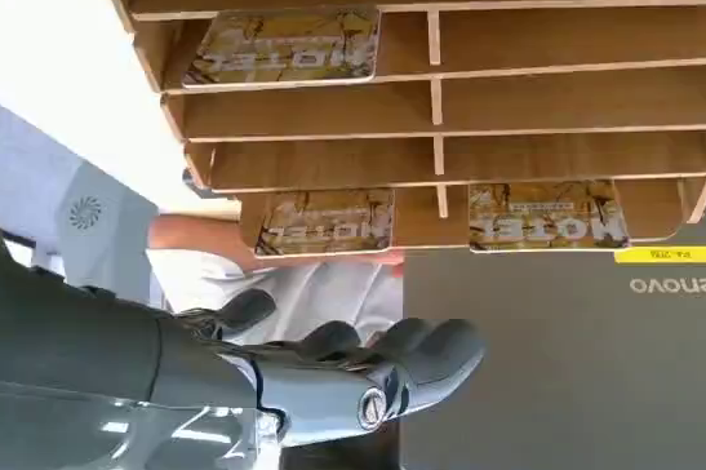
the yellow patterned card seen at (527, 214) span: 5.6cm.
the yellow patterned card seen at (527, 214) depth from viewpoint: 21.5cm.
